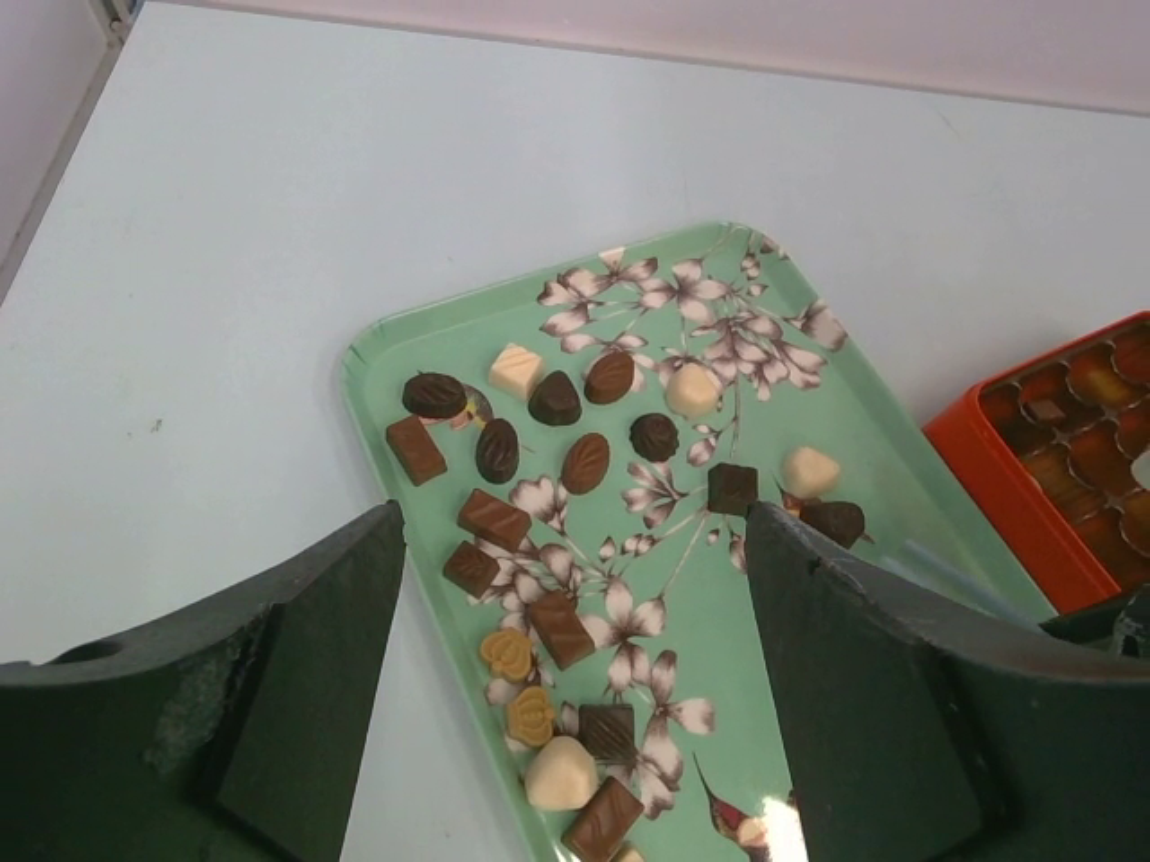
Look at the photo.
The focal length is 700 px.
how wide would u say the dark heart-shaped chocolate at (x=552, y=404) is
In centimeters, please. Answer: approximately 3.0cm
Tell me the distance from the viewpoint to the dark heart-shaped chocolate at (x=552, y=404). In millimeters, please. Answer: approximately 400mm
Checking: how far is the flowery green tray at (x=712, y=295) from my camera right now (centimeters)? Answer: approximately 47.4cm
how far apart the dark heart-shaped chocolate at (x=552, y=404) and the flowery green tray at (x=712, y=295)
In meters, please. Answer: approximately 0.150m
